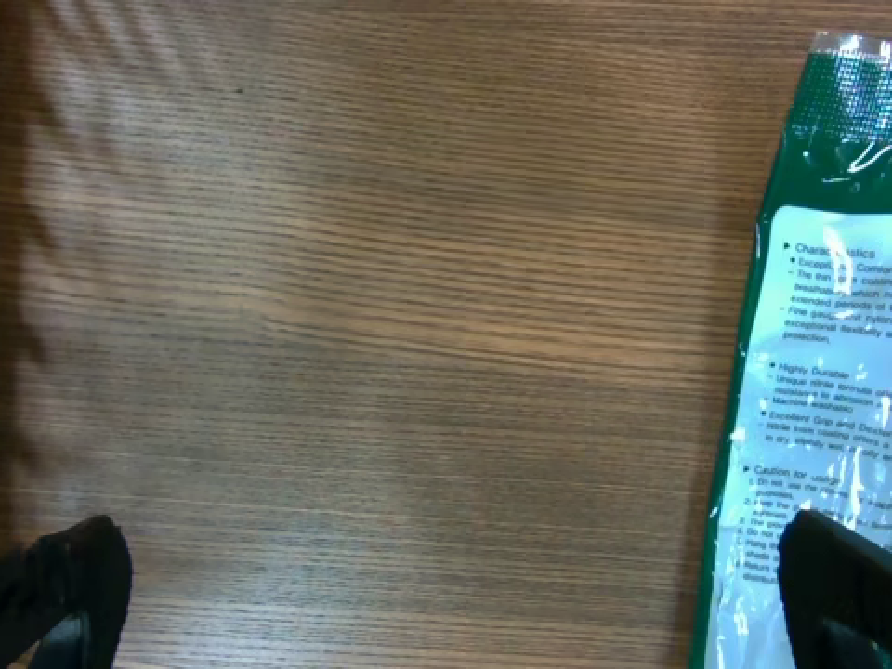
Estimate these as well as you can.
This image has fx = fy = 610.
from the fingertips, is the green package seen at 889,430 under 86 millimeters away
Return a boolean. False
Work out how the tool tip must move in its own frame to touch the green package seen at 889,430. 127 millimeters to the right, then 32 millimeters down, then 77 millimeters forward
